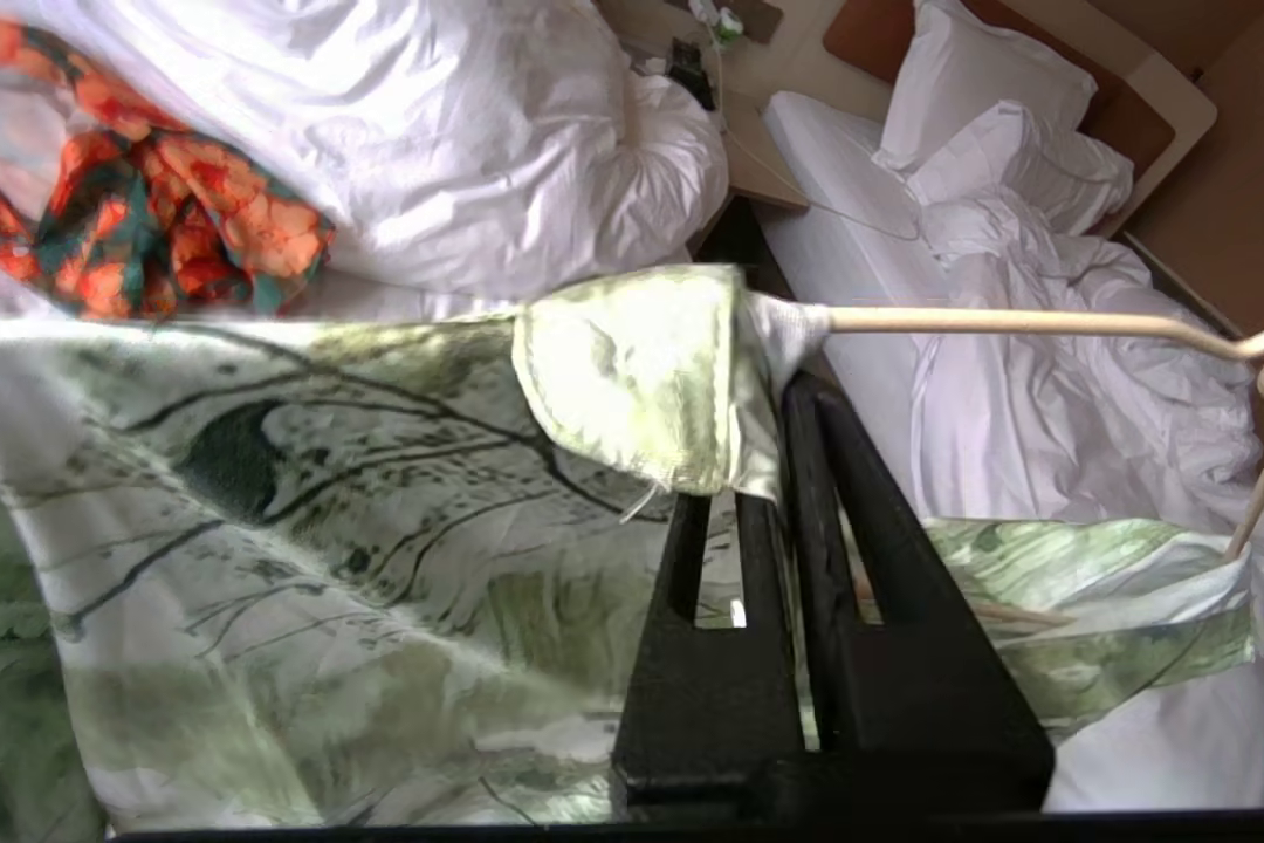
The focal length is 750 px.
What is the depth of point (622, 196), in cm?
107.7
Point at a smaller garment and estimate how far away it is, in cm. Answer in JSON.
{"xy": [165, 221], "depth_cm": 71.9}
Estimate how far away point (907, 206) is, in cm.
189.3
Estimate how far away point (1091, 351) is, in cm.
164.9
